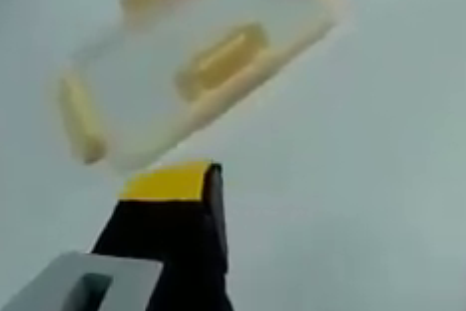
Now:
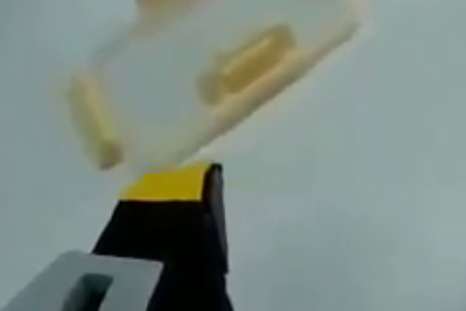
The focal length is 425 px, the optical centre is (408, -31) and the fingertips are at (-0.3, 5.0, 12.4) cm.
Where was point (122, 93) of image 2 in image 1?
[107, 92]
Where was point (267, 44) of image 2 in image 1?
[241, 42]
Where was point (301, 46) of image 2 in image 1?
[274, 44]
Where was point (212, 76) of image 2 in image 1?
[188, 73]
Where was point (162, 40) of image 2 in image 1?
[144, 41]
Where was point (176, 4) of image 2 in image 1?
[158, 6]
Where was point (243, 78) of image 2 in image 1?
[219, 75]
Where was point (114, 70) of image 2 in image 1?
[98, 70]
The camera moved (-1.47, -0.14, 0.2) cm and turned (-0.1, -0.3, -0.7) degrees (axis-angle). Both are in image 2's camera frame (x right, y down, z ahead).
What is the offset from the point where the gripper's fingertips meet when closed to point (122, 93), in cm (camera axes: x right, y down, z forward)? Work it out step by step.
Match in image 1: (107, 92)
Lens distortion: too large to triangulate
Depth ~ 20.6 cm
Right of the camera ~ -17.3 cm
Down from the camera ~ 7.6 cm
Offset = (right, down, depth) - fingertips = (-17.3, 7.6, 20.6) - (-0.3, 5.0, 12.4) = (-17.0, 2.6, 8.2) cm
Between the fingers? no
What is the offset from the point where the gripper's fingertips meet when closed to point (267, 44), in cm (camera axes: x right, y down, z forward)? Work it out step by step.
Match in image 1: (241, 42)
Lens distortion: too large to triangulate
Depth ~ 20.6 cm
Right of the camera ~ -7.2 cm
Down from the camera ~ 3.9 cm
Offset = (right, down, depth) - fingertips = (-7.2, 3.9, 20.6) - (-0.3, 5.0, 12.4) = (-6.9, -1.1, 8.2) cm
Between the fingers? no
